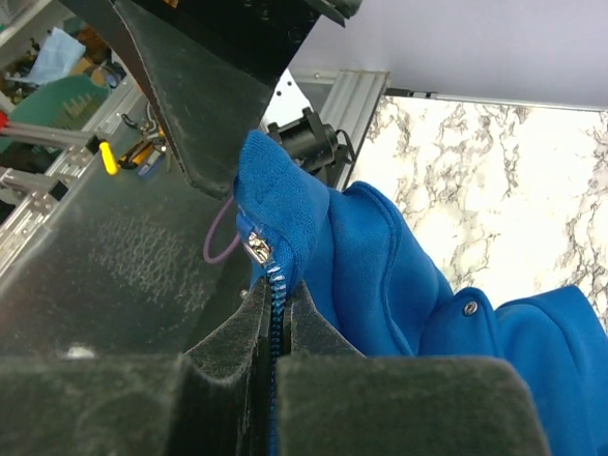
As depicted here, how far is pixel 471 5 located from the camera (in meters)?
0.589

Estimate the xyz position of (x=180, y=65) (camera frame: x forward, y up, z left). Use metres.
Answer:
(0.141, 0.056, 0.043)

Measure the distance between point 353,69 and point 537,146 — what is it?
1.164 feet

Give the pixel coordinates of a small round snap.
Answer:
(469,307)

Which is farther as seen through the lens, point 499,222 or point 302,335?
point 499,222

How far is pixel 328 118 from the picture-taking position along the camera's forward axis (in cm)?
71.3

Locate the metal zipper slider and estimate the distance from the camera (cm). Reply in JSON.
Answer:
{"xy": [259, 249], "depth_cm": 12.7}

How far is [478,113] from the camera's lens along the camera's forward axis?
25.57 inches

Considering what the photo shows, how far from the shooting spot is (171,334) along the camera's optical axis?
0.542 m

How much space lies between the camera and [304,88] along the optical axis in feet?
2.545

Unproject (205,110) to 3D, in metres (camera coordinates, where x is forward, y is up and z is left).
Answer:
(0.137, 0.040, 0.033)

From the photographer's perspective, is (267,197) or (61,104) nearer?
(267,197)

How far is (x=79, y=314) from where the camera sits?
1.945ft

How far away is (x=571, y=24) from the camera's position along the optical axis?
0.562m

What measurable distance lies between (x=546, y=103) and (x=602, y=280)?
0.324 metres

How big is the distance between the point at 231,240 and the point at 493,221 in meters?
0.368

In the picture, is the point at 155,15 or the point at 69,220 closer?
the point at 155,15

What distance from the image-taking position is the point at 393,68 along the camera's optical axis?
0.733 meters

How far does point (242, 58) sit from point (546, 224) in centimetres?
49.4
